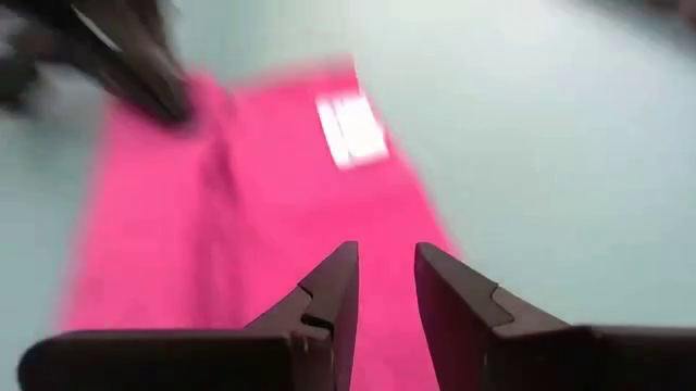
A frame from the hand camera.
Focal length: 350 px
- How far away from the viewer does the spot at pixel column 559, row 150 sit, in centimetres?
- Approximately 26.2 cm.
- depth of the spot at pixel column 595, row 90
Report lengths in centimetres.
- Approximately 32.6 cm.
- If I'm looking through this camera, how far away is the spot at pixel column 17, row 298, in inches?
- Approximately 6.4 in.
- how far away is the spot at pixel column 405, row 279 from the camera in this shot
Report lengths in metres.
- Approximately 0.182 m.
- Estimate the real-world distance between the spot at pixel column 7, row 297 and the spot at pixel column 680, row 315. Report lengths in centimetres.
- Approximately 32.3 cm.
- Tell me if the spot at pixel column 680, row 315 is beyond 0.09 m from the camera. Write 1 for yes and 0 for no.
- 1
